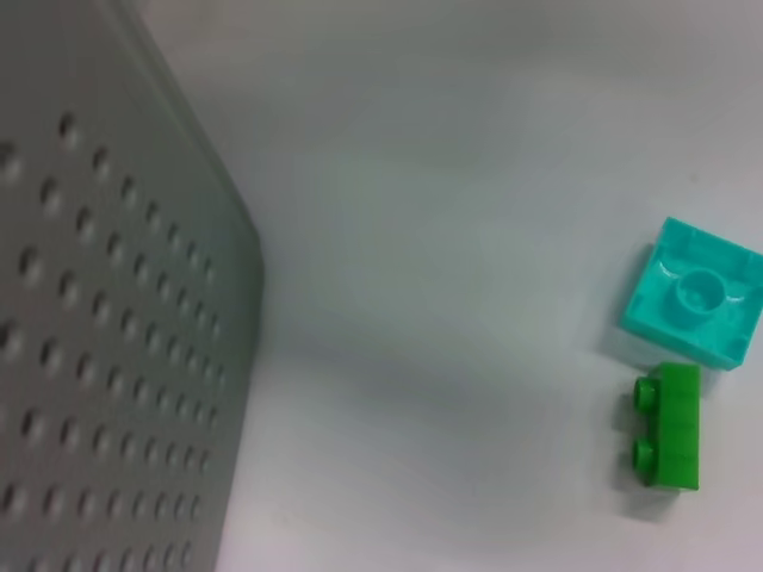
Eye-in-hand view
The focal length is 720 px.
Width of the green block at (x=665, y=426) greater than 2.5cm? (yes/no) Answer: No.
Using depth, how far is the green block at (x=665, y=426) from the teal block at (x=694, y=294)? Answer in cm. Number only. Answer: 3.9
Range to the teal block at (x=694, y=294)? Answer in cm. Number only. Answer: 19.9
